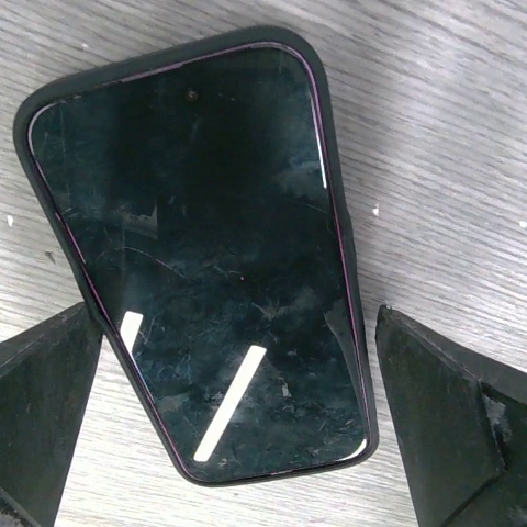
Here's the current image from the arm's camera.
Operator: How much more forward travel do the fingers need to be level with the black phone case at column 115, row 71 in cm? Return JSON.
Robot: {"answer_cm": 2.1}
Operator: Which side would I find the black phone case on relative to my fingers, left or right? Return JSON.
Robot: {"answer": "left"}
